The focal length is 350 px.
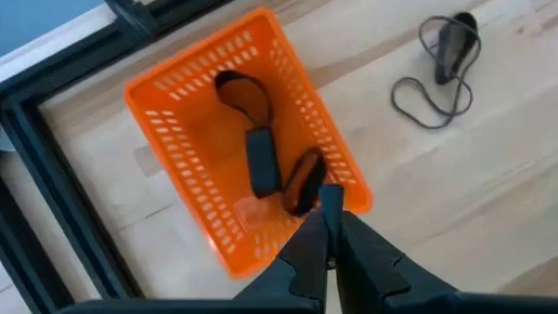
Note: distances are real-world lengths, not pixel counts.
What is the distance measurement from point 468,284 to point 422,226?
0.066m

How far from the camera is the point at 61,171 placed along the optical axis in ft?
0.929

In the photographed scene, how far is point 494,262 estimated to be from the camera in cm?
28.7

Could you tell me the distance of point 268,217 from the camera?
29.2 cm

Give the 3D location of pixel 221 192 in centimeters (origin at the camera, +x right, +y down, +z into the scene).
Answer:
(-4.6, 2.9, 28.8)

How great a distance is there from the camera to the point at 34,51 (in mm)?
284

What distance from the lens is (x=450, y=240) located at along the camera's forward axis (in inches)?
11.35

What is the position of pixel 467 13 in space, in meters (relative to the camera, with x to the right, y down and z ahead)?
(0.144, -0.110, 0.262)

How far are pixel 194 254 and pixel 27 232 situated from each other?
0.135m

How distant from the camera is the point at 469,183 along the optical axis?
0.286 m

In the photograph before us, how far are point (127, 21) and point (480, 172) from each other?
30.1 centimetres

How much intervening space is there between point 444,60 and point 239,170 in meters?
0.185

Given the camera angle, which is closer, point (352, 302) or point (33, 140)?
point (352, 302)

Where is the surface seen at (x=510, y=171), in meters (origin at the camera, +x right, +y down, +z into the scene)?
(0.197, 0.012, 0.284)

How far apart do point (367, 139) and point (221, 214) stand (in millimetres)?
133

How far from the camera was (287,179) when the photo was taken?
28.8 cm

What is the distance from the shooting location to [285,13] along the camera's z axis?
287 millimetres

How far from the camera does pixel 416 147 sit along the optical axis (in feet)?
0.942

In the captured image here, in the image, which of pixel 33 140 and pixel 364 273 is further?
pixel 33 140

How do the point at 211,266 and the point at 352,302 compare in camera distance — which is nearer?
the point at 352,302

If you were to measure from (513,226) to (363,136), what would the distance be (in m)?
0.151
